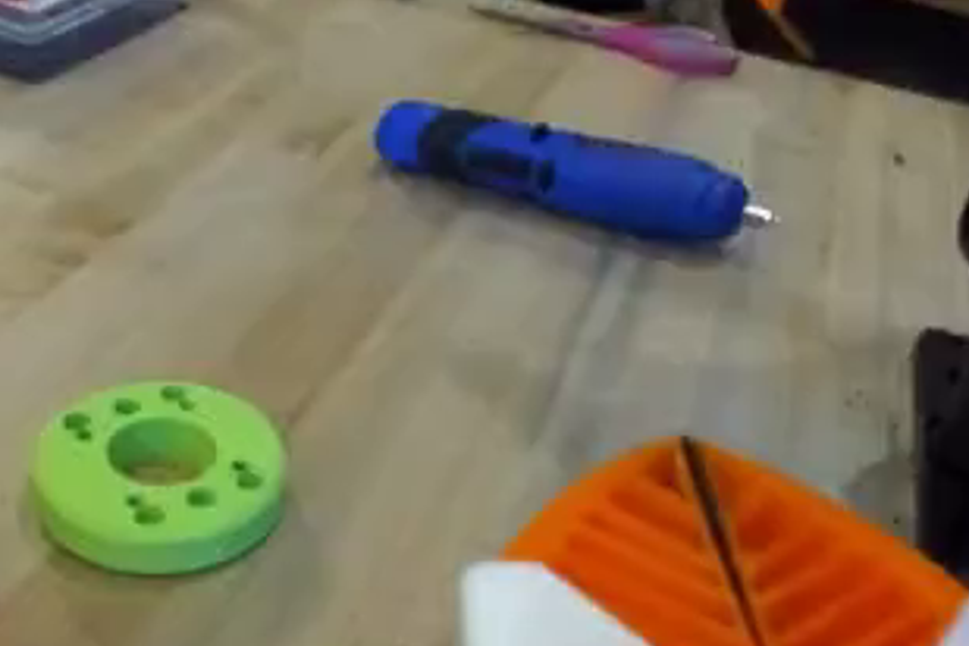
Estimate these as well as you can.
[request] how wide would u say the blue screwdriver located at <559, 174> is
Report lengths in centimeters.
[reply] Somewhere near 4.6 cm.
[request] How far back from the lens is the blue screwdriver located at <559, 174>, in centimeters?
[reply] It's about 61.2 cm away.
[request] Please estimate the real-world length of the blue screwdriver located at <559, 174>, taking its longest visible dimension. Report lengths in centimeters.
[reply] Best guess, 22.7 cm.
